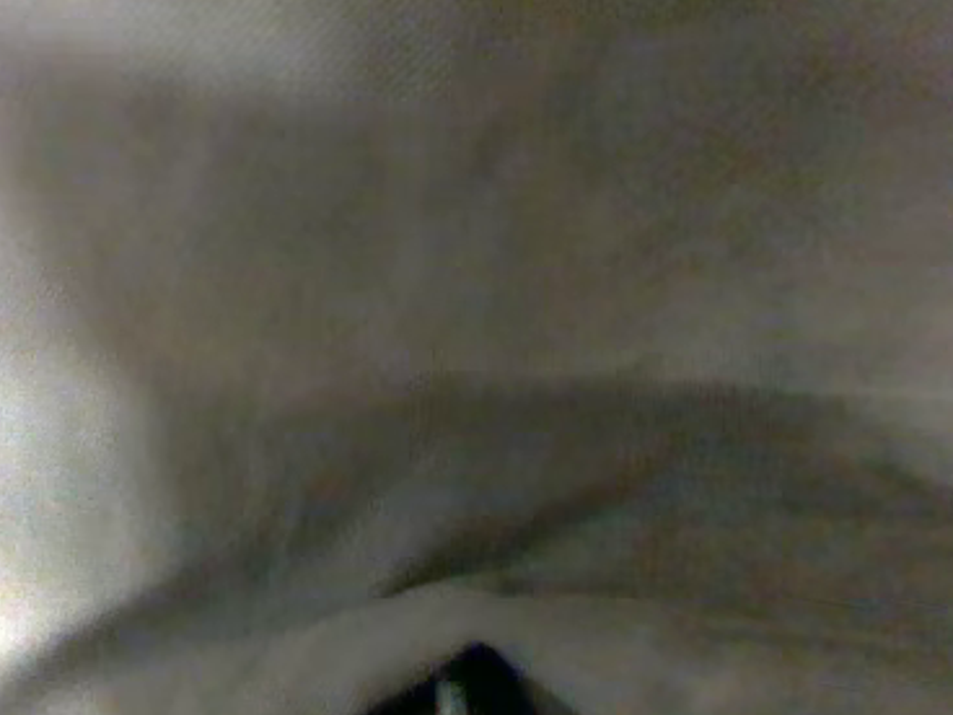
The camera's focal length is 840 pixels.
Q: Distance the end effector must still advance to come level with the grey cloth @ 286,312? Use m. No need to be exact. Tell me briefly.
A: 0.04 metres more.
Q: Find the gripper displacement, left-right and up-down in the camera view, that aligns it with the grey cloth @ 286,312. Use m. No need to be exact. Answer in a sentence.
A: I'd say 0.02 metres to the left and 0.03 metres up.
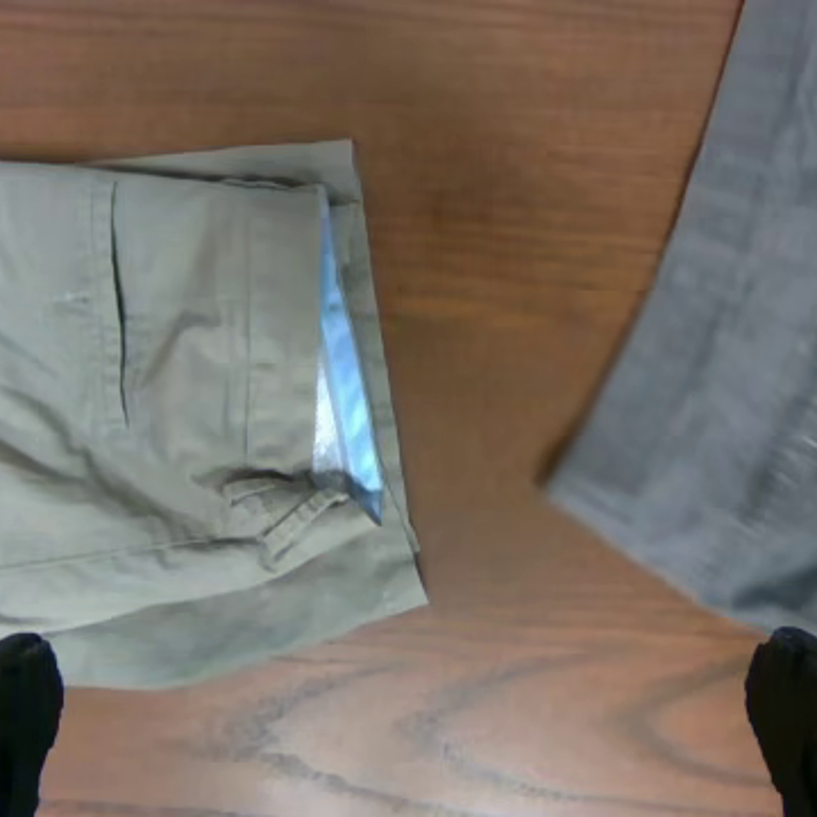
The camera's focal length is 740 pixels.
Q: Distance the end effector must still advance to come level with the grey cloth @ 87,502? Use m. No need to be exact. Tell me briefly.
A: 0.23 metres more.
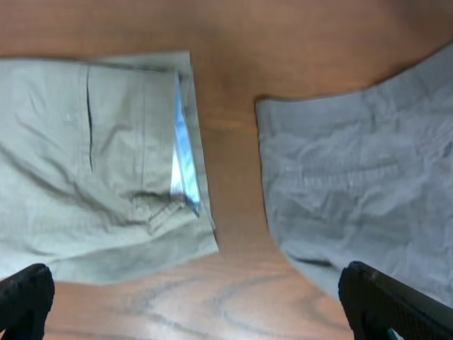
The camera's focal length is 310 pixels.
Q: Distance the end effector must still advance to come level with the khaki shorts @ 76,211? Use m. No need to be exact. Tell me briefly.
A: 0.22 metres more.
